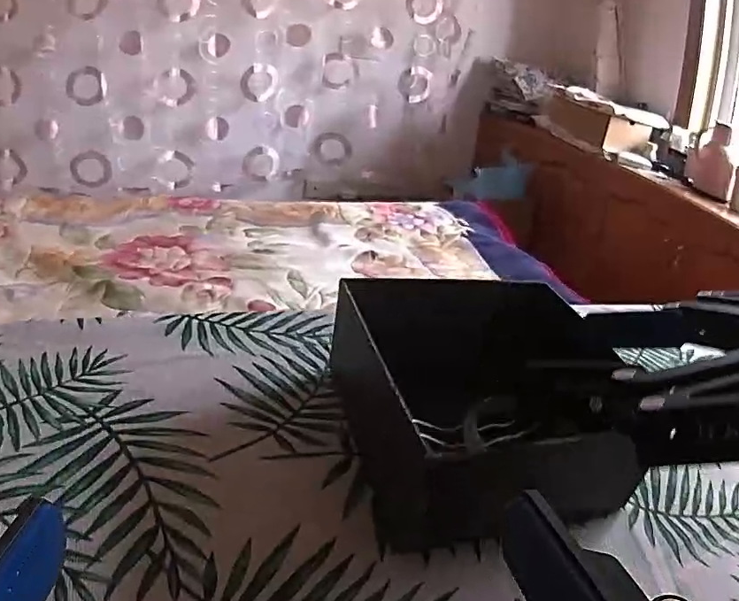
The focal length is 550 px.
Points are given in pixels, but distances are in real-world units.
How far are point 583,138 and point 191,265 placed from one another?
1.421 meters

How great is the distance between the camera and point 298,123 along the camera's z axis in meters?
2.028

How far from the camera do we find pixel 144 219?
121.4 centimetres

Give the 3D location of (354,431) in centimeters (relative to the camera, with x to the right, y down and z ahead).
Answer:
(-0.6, 6.2, 25.2)

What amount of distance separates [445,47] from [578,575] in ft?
7.455

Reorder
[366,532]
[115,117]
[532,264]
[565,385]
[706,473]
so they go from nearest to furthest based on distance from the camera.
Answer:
1. [565,385]
2. [366,532]
3. [706,473]
4. [532,264]
5. [115,117]

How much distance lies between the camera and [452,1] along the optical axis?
77.70 inches

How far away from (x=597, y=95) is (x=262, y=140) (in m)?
1.305

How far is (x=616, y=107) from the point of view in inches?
64.40

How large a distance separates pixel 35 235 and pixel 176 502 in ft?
3.522

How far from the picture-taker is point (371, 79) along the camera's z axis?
2.026 meters

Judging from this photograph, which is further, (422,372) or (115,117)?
(115,117)

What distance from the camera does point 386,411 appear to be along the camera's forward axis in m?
0.210

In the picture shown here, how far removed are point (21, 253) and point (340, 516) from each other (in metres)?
1.034

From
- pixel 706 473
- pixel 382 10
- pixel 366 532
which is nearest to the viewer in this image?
pixel 366 532

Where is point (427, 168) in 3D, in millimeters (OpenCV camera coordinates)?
(258, -562, 2280)

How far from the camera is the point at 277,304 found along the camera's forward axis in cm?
94.1

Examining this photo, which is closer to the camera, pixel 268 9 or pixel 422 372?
pixel 422 372

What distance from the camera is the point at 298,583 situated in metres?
0.180

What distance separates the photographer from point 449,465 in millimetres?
176

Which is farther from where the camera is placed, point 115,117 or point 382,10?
point 382,10

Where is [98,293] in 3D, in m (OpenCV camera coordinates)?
(-0.472, -0.019, 0.873)

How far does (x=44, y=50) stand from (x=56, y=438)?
6.273 feet
